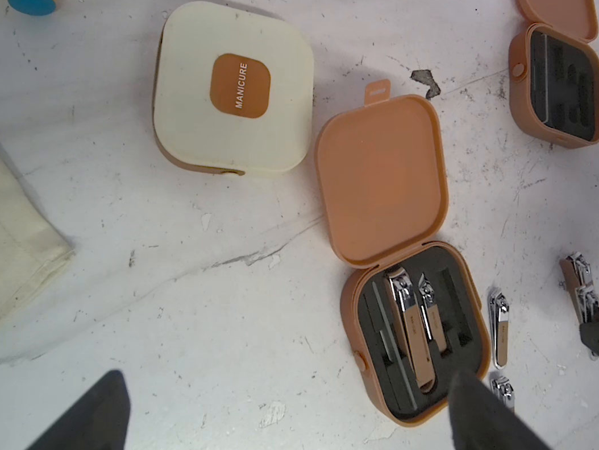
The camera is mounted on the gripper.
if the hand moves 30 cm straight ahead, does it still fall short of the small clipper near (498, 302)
Nope
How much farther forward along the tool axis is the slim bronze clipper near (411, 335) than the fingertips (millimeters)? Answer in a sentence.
The forward distance from the fingertips along the gripper's axis to the slim bronze clipper near (411, 335) is 141 mm.
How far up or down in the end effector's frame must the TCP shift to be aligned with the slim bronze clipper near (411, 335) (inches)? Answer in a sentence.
The gripper's vertical error to the slim bronze clipper near (411, 335), expressed in its own frame, is 5.4 in down.
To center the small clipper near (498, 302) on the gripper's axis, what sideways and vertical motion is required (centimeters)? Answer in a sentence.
The sideways and vertical offset from the gripper's axis to the small clipper near (498, 302) is 17.3 cm right and 14.9 cm down.
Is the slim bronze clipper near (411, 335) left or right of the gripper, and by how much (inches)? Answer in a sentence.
The off-center distance of the slim bronze clipper near (411, 335) from the gripper centerline is 3.4 in right.
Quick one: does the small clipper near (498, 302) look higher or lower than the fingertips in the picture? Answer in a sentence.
In the picture, the small clipper near (498, 302) appears higher than the fingertips.
